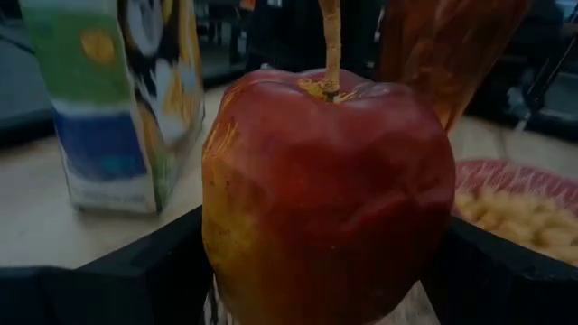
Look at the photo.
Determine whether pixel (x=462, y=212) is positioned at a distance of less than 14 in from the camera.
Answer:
Yes
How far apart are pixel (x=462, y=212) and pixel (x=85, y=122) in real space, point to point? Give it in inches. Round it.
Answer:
About 9 in
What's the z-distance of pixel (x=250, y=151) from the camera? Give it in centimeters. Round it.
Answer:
About 6 cm
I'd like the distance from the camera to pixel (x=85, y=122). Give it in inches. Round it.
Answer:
About 6 in
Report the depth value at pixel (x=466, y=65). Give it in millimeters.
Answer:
About 186 mm
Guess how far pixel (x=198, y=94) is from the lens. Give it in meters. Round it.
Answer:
About 0.28 m
